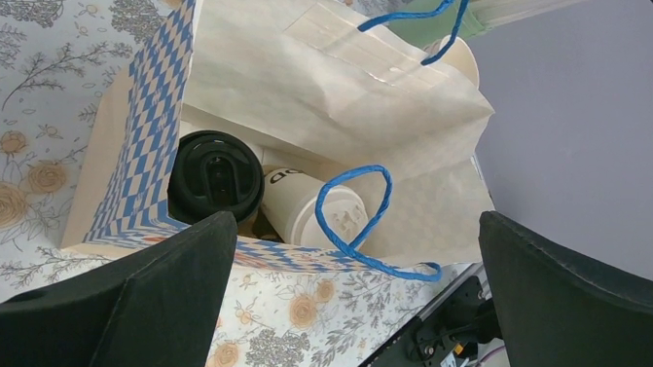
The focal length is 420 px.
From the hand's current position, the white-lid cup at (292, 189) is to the left.
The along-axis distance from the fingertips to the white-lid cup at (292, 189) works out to 17.3cm.
